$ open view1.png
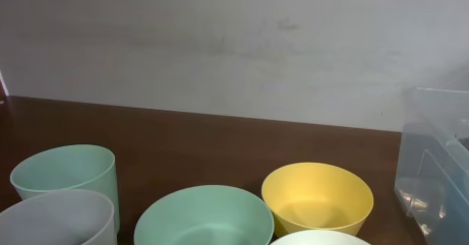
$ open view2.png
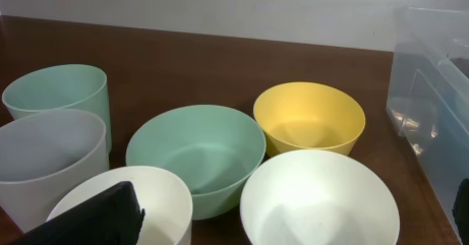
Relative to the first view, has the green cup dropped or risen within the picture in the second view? Risen.
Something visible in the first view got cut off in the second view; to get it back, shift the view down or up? Up.
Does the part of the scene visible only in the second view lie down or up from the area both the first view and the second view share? Down.
